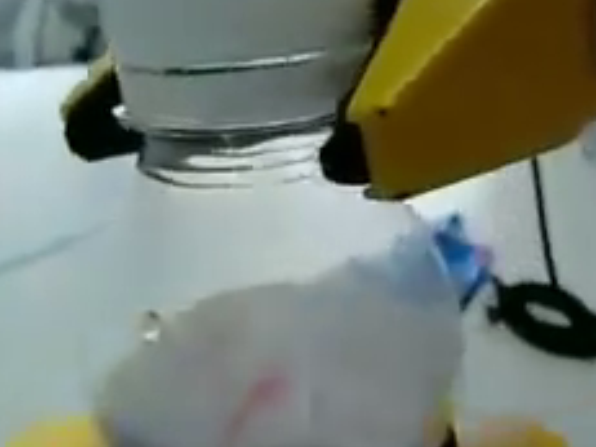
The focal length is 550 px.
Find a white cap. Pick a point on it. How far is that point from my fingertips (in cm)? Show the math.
Where the fingertips would meet: at (253, 392), depth ~ 12.4 cm
White cap: at (238, 32), depth ~ 6.5 cm
Forward = object depth - fingertip depth = 6.5 - 12.4 = -5.9 cm
Right of the fingertips ~ -0.1 cm
Down from the fingertips ~ -6.8 cm
Distance = sqrt(forward**2 + right**2 + down**2) = sqrt((-5.9)**2 + (-0.1)**2 + (-6.8)**2) = 9.0 cm
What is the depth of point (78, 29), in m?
2.78
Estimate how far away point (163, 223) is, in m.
0.07
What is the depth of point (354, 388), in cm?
7.2
